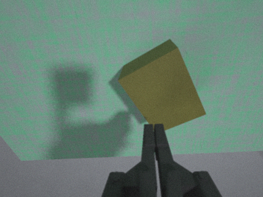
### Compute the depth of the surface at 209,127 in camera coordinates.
18.4 centimetres

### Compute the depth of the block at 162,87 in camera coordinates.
11.7 centimetres

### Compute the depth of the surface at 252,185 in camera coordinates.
181.9 centimetres

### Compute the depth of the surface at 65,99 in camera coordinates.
17.7 centimetres

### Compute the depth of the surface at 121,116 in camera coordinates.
18.5 centimetres

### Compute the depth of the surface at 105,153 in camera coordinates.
22.7 centimetres

